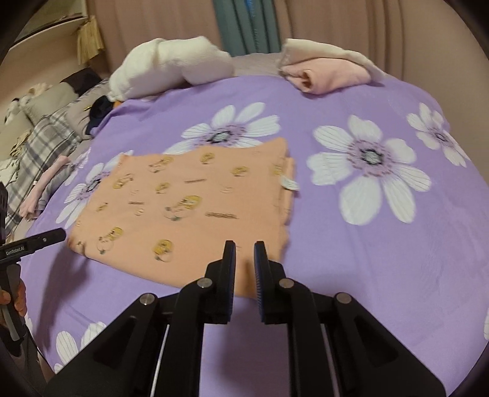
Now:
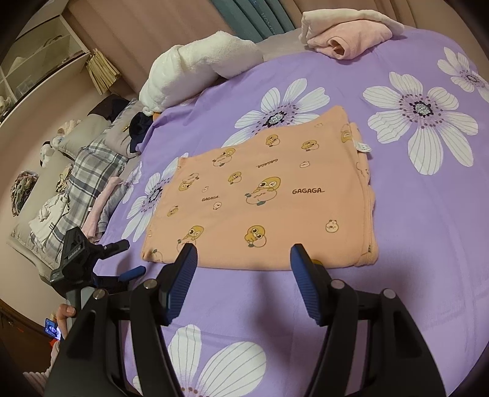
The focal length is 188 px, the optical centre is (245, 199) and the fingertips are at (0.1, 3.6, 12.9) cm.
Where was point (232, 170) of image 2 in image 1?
[162, 180]
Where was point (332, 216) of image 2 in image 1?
[237, 246]
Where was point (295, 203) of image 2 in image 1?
[207, 226]
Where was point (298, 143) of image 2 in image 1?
[230, 167]
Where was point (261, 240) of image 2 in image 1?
[167, 255]
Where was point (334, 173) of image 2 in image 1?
[252, 204]
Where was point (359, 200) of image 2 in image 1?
[268, 238]
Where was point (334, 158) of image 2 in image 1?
[257, 190]
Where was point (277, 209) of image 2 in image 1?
[189, 229]
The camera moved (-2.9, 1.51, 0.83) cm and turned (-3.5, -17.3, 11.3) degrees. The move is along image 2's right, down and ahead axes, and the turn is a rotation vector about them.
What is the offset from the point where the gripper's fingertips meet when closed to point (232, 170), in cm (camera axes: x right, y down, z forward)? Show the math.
Same point in image 1: (162, 180)
Lens distortion: too large to triangulate
Depth by eye ≈ 30.5 cm
Right of the camera = (x - centre x) * depth / focal length = (232 - 245) * 30.5 / 188 = -2.1 cm
Down from the camera = (y - centre y) * depth / focal length = (170 - 199) * 30.5 / 188 = -4.7 cm
Offset = (right, down, depth) - fingertips = (-2.1, -4.7, 30.5) - (0.1, 3.6, 12.9) = (-2.2, -8.3, 17.6) cm
Between the fingers? no
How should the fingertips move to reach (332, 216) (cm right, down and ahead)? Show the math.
Same point in image 1: (237, 246)
Lens distortion: too large to triangulate
Depth by eye ≈ 16.9 cm
Right of the camera ≈ 8.5 cm
Down from the camera ≈ 1.7 cm
Offset = (right, down, depth) - fingertips = (8.5, 1.7, 16.9) - (0.1, 3.6, 12.9) = (8.4, -1.9, 4.0) cm
Between the fingers? no
